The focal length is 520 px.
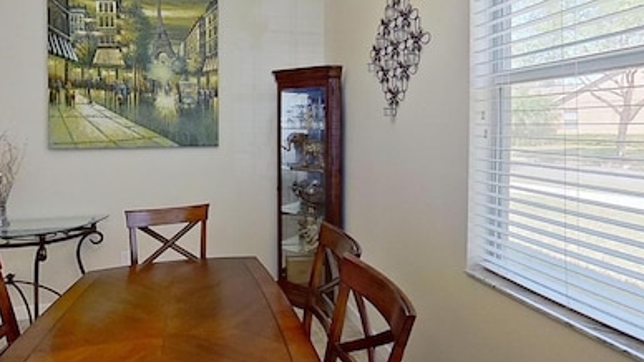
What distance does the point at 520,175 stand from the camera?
6.19ft

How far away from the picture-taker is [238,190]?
3.96 m

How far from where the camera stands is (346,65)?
11.9 feet

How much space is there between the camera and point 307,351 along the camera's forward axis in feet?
4.49

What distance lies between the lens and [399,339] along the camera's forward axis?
1100 mm

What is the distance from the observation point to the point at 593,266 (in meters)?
1.56

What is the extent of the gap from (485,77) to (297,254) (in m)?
2.23

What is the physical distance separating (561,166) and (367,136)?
1651 millimetres

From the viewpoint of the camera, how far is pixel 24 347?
4.49 feet

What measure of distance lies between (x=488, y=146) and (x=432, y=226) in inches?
21.1

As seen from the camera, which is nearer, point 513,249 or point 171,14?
point 513,249

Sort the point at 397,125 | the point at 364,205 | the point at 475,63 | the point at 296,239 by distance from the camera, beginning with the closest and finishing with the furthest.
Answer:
1. the point at 475,63
2. the point at 397,125
3. the point at 364,205
4. the point at 296,239

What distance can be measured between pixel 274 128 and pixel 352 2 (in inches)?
43.4

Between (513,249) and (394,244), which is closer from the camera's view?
(513,249)

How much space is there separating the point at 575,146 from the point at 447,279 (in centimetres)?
89

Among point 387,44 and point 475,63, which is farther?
point 387,44

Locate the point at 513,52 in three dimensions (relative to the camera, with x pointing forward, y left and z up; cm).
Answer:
(192, -69, 46)

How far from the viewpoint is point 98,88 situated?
357 centimetres

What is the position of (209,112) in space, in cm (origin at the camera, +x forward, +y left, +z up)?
(384, 83, 51)

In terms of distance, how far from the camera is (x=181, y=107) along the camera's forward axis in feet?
12.4

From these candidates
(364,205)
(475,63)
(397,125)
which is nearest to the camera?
(475,63)

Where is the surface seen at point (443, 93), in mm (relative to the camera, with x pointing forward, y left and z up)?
(2331, -540, 385)

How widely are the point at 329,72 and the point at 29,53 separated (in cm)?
202
